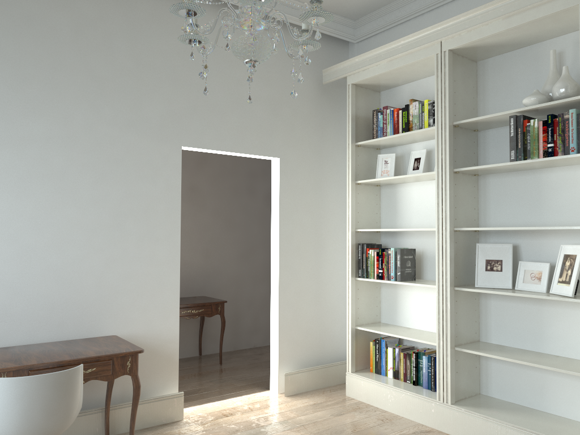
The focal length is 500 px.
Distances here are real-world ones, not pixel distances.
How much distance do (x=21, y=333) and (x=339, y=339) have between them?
2.66 m

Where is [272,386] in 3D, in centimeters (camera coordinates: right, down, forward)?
(-15, 145, 431)

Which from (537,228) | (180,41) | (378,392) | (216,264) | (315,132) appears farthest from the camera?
(216,264)

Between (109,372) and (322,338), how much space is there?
7.16 feet

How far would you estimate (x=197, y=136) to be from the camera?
152 inches

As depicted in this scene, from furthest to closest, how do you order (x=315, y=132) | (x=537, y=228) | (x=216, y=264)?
(x=216, y=264)
(x=315, y=132)
(x=537, y=228)

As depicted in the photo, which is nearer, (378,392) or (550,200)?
(550,200)

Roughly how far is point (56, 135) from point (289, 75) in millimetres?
2020

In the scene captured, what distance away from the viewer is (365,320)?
4320 millimetres

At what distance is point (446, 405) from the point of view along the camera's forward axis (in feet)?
11.2

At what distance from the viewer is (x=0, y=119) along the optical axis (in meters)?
3.08

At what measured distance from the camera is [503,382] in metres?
3.50

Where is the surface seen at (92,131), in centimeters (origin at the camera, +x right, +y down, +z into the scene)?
(-134, -58, 340)

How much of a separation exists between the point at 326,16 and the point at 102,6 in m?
2.34

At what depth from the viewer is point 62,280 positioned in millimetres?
3260

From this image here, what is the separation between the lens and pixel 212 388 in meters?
4.39

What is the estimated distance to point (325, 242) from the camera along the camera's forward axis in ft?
15.1

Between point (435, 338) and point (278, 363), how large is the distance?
1.34 metres

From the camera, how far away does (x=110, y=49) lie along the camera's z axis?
349 centimetres

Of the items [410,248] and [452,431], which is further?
[410,248]

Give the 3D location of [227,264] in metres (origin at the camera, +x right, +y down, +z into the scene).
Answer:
(-0.73, 0.55, 5.83)

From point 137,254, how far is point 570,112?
290 centimetres

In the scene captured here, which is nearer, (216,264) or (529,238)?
(529,238)
